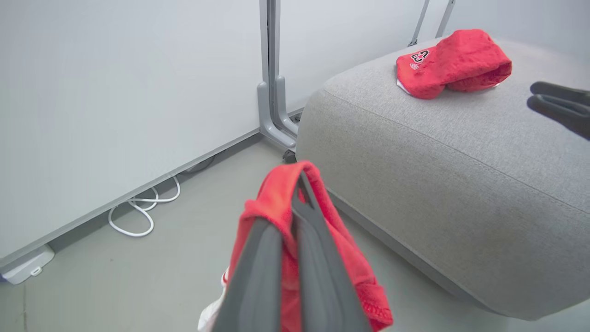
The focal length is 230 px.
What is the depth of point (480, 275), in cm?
34.2
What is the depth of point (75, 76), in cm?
38.9
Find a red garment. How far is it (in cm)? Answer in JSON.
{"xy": [466, 63], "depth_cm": 34.7}
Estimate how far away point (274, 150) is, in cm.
83.3
